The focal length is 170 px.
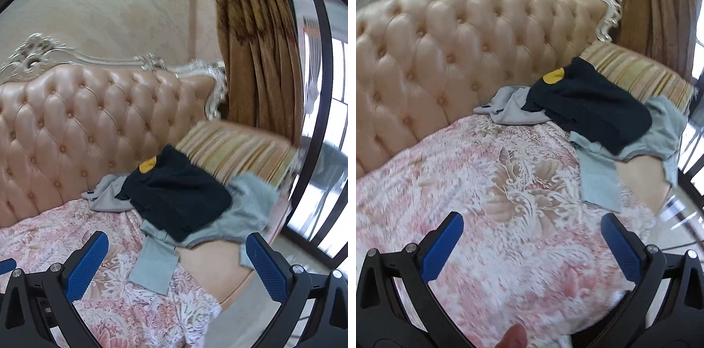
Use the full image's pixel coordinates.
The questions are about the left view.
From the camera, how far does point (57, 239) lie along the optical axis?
0.381 metres

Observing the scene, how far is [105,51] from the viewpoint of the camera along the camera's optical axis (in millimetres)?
686

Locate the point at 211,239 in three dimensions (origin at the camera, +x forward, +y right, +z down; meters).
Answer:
(0.413, 0.103, 0.178)

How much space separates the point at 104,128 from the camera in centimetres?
65.0

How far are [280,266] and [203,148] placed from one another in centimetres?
64.7

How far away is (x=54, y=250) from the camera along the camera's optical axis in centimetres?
34.4

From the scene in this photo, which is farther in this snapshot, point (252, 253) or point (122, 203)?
point (122, 203)

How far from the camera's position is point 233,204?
454mm

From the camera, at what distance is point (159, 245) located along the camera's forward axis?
16.36 inches

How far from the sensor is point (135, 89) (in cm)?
69.1

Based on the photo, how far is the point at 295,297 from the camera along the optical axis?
0.040 meters

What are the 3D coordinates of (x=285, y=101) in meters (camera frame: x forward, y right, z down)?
(0.624, 0.552, -0.376)

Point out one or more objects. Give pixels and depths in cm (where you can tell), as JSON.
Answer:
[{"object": "light grey garment", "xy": [110, 198], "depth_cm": 57.9}, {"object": "tufted beige backrest", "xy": [72, 129], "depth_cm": 56.5}, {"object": "pale green-grey garment", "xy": [244, 211], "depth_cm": 42.0}, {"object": "dark-framed window", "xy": [340, 147]}, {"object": "striped cushion", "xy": [238, 155], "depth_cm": 57.2}, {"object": "dark navy garment", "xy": [180, 198], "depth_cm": 49.3}]

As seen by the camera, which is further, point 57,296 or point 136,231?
point 136,231

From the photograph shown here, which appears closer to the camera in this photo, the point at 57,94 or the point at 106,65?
the point at 57,94

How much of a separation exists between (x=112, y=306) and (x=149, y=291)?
92 mm

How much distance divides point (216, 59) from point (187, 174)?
0.891 m

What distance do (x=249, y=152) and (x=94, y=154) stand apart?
2.064ft
